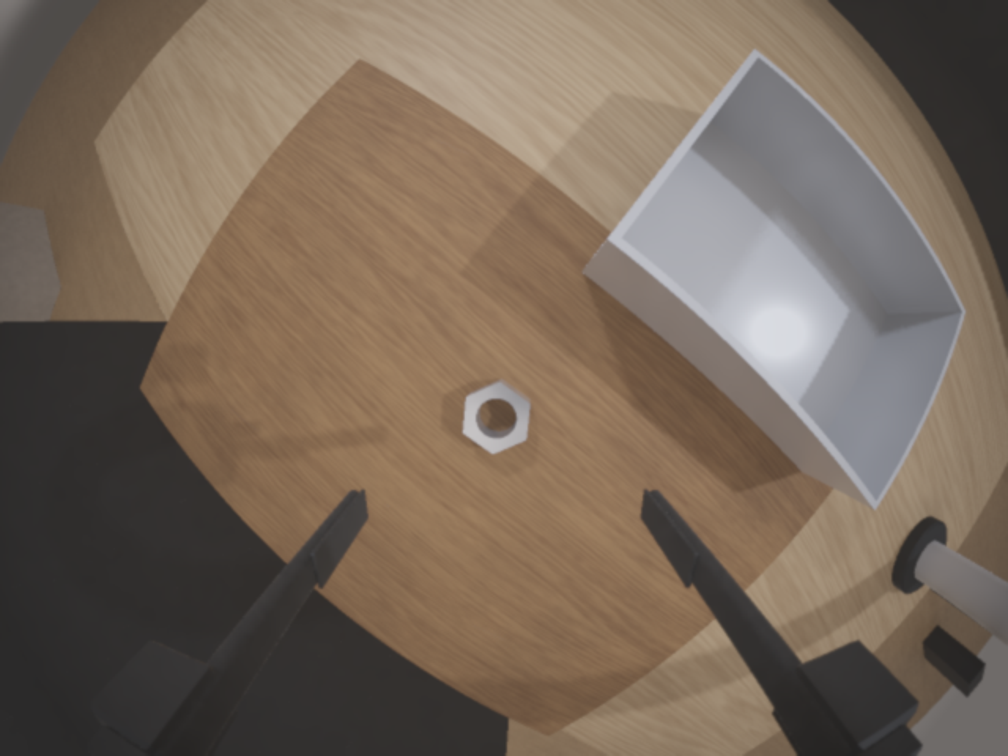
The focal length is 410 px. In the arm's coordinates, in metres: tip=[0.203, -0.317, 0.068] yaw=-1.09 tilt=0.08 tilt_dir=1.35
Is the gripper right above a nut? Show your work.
Nut: pixel (485, 432)
Spot straight below the gripper: (517, 416)
Error right in the image ≈ -0.020 m
Error up in the image ≈ -0.008 m
Image right, in the arm's axes = (cos(yaw), sin(yaw)) = (cos(-1.09), sin(-1.09)) = (0.462, -0.887)
Image up, in the arm's axes = (-sin(yaw), cos(yaw)) = (0.887, 0.462)
Move = error right × image right + error up × image up = -0.020 × (0.462, -0.887) + (-0.008) × (0.887, 0.462) = (-0.016, 0.014) m
New position = tip + move = (0.203, -0.317) + (-0.016, 0.014) = (0.187, -0.303) m
Distance to move = √((-0.016)² + 0.014²) = 0.021 m
Lined up (within 0.02 m)? 0.021 ≥ 0.02, so no
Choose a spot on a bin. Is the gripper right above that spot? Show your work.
Bin: pixel (791, 281)
Spot straight below the gripper: (517, 416)
Error right in the image ≈ 0.200 m
Error up in the image ≈ 0.099 m
Image right, in the arm's axes = (cos(yaw), sin(yaw)) = (cos(-1.09), sin(-1.09)) = (0.462, -0.887)
Image up, in the arm's axes = (-sin(yaw), cos(yaw)) = (0.887, 0.462)
Move = error right × image right + error up × image up = 0.200 × (0.462, -0.887) + 0.099 × (0.887, 0.462) = (0.180, -0.132) m
New position = tip + move = (0.203, -0.317) + (0.180, -0.132) = (0.383, -0.449) m
Distance to move = √(0.180² + (-0.132)²) = 0.223 m
Lined up (within 0.02 m)? 0.223 ≥ 0.02, so no
